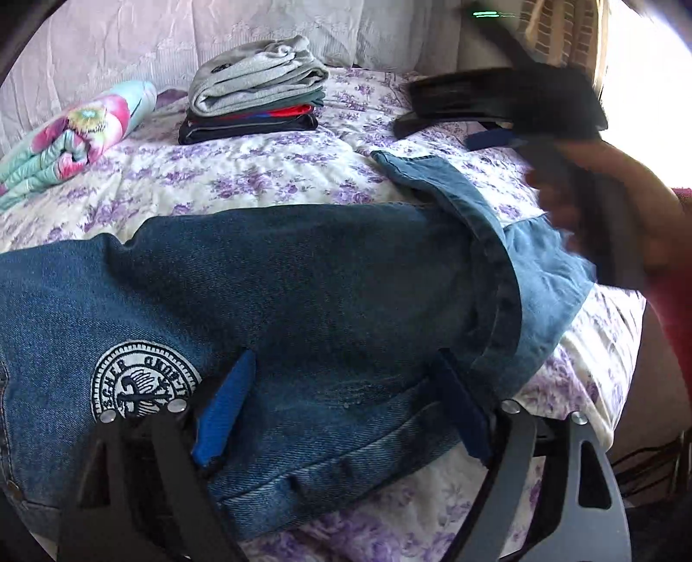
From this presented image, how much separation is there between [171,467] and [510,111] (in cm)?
19.4

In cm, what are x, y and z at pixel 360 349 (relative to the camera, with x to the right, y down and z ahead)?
(0.7, 2.8, 11.0)

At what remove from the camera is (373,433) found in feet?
0.274

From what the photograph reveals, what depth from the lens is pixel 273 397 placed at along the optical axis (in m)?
0.094

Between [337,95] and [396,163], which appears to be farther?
[337,95]

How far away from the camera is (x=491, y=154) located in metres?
0.542

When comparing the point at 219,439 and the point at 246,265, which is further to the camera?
the point at 246,265

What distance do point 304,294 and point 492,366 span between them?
0.098m

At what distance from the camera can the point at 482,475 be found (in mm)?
84

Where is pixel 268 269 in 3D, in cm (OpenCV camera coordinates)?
(-3.4, -0.6, 11.6)

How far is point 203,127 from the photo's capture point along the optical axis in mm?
336

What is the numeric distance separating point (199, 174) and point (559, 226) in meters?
0.334

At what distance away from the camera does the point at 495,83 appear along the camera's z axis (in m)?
0.094

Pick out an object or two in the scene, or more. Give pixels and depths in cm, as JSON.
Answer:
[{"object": "floral bedspread", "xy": [267, 173], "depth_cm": 26.5}, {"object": "jeans", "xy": [302, 294], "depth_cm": 11.7}]

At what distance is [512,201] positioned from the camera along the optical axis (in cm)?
33.6

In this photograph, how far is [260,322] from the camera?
0.353 ft

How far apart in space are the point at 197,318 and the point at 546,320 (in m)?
0.219
